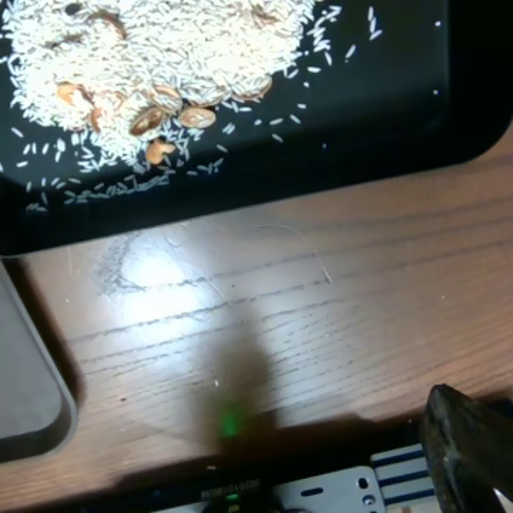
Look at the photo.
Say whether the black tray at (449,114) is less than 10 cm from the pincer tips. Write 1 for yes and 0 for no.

0

